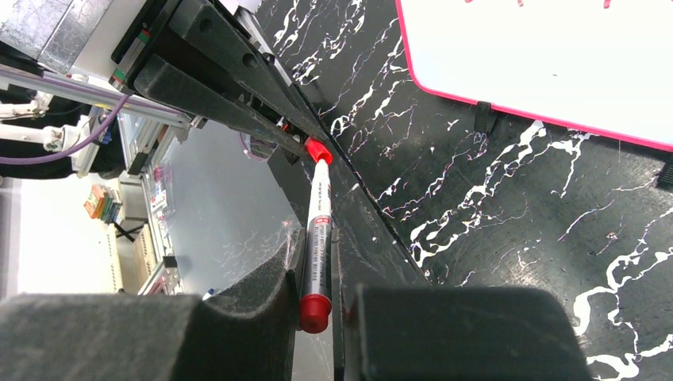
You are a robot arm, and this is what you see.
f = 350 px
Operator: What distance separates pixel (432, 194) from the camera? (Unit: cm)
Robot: 39.3 cm
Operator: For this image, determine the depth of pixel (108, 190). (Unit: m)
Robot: 2.376 m
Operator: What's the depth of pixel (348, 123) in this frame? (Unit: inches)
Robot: 19.3 in
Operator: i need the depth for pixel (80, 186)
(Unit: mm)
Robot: 2465 mm
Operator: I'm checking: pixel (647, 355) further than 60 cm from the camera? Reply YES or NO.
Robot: NO
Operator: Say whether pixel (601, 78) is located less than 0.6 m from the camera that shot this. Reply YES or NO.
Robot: YES
